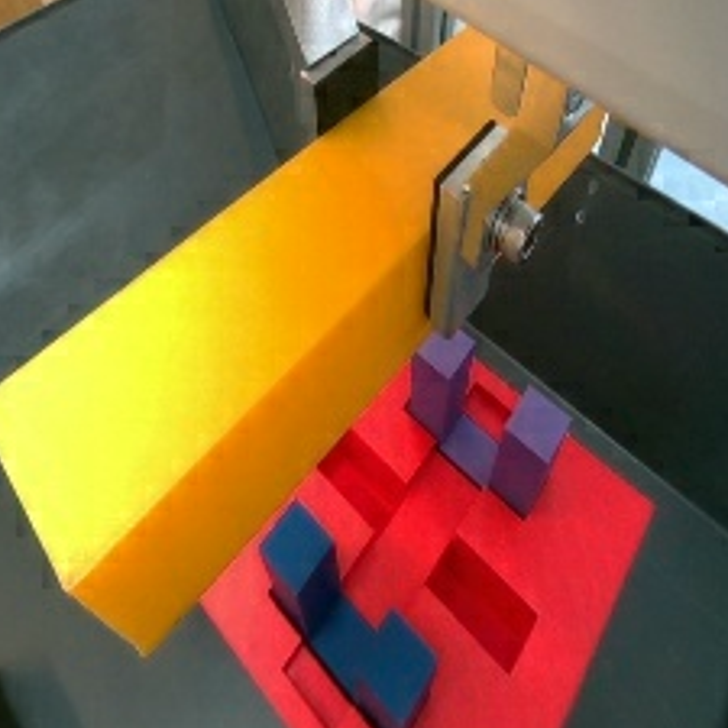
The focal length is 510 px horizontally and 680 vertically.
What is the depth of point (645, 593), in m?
0.36
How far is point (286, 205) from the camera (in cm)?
11.8
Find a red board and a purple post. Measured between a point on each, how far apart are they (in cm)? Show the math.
Red board: at (516, 613), depth ≈ 32.7 cm
Purple post: at (535, 431), depth ≈ 30.3 cm
Gap in the image plane ≈ 9.2 cm
Depth gap = 32.7 − 30.3 = 2.4 cm
Total distance = √(gap in the image plane² + depth gap²) = √(9.2² + 2.4²) = 9.5 cm
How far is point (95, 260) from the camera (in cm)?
48.3
